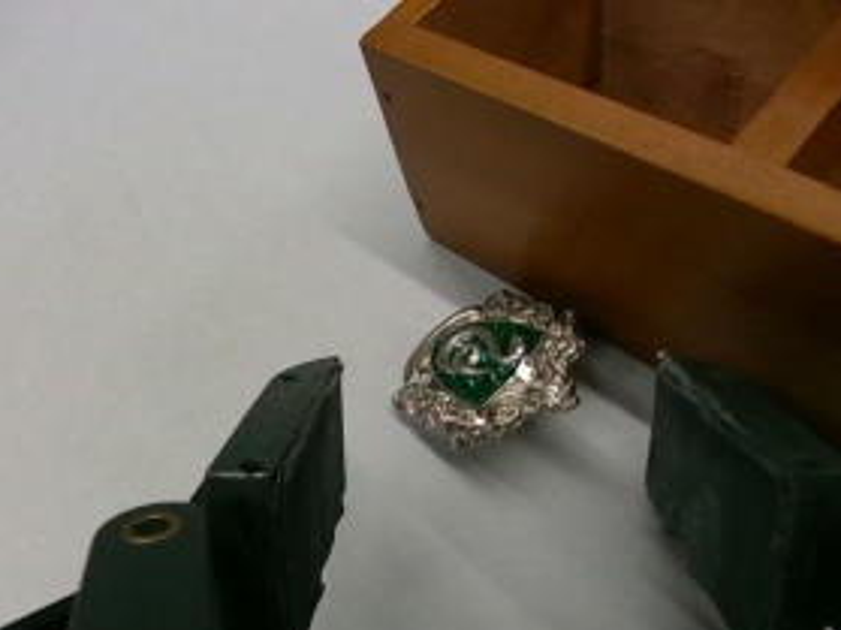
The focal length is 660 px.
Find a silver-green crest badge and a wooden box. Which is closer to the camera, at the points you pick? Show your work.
Silver-green crest badge: at (483, 372), depth ~ 11.7 cm
Wooden box: at (770, 176), depth ~ 7.7 cm
Compare the depths: 7.7 < 11.7
Closer to the camera: wooden box
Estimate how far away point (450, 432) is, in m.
0.11
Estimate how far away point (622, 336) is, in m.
0.12
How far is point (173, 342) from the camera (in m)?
0.15
